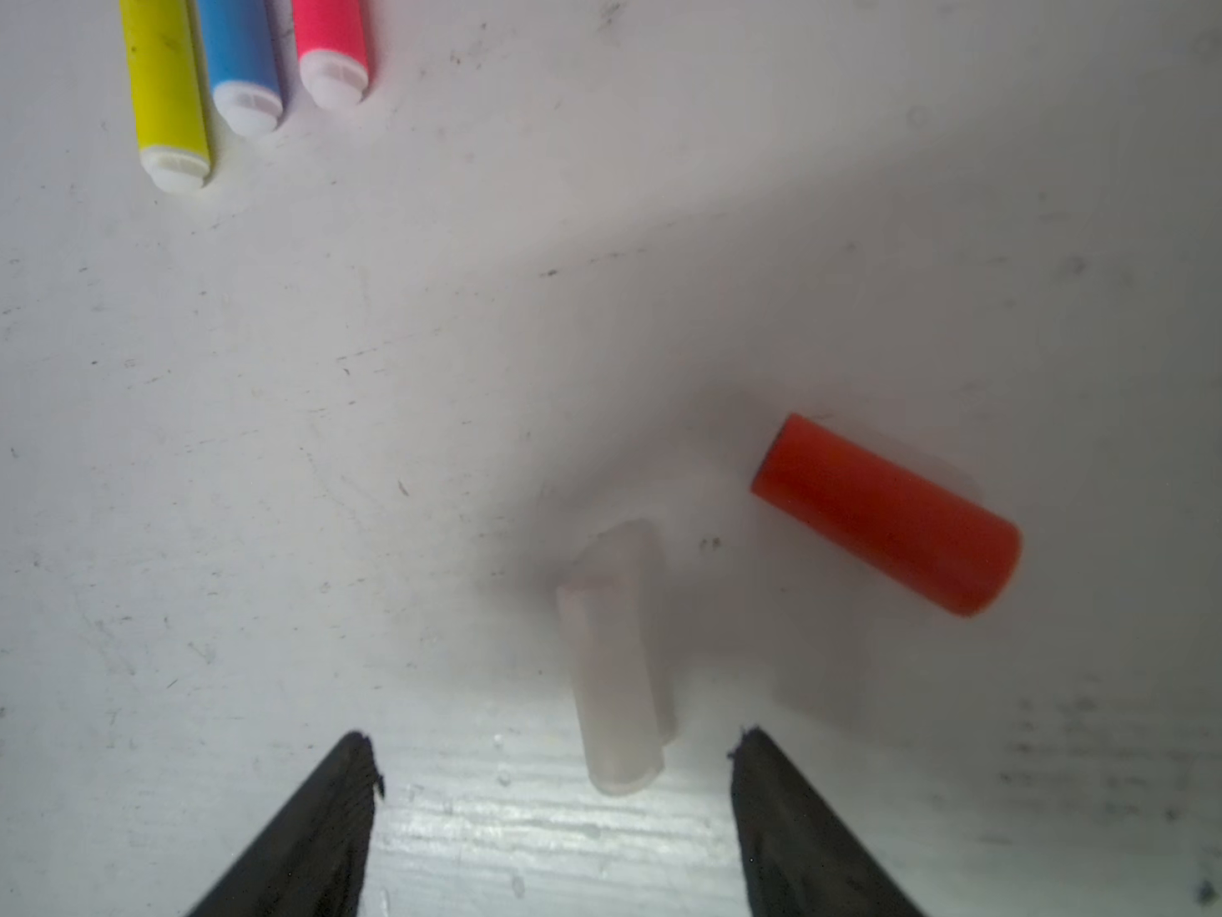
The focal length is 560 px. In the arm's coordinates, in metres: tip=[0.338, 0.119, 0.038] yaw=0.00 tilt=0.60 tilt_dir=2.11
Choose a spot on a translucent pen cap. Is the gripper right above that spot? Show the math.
Translucent pen cap: pixel (615, 666)
Going straight down, the gripper lands at: (592, 695)
Offset right in the picture ~ 0.005 m
Offset up in the picture ~ 0.007 m
Picture right, in the arm's axes = (cos(yaw), sin(yaw)) = (cos(0.00), sin(0.00)) = (1.000, 0.000)
Picture up, in the arm's axes = (-sin(yaw), cos(yaw)) = (0.000, 1.000)
Move = offset right * picture right + offset up * picture up = 0.005 * (1.000, 0.000) + 0.007 * (0.000, 1.000) = (0.005, 0.007) m
Goal = tip + move = (0.338, 0.119) + (0.005, 0.007) = (0.343, 0.126) m
Distance to move = sqrt(0.005**2 + 0.007**2) = 0.009 m
Lined up (within 0.02 m)? 0.009 < 0.02, so yes
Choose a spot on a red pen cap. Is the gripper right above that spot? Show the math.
Red pen cap: pixel (885, 514)
Going straight down, the gripper lands at: (592, 695)
Offset right in the picture ~ 0.053 m
Offset up in the picture ~ 0.039 m
Picture right, in the arm's axes = (cos(yaw), sin(yaw)) = (cos(0.00), sin(0.00)) = (1.000, 0.000)
Picture up, in the arm's axes = (-sin(yaw), cos(yaw)) = (0.000, 1.000)
Move = offset right * picture right + offset up * picture up = 0.053 * (1.000, 0.000) + 0.039 * (0.000, 1.000) = (0.053, 0.039) m
Goal = tip + move = (0.338, 0.119) + (0.053, 0.039) = (0.391, 0.158) m
Distance to move = sqrt(0.053**2 + 0.039**2) = 0.066 m
Lined up (within 0.02 m)? 0.066 >= 0.02, so no
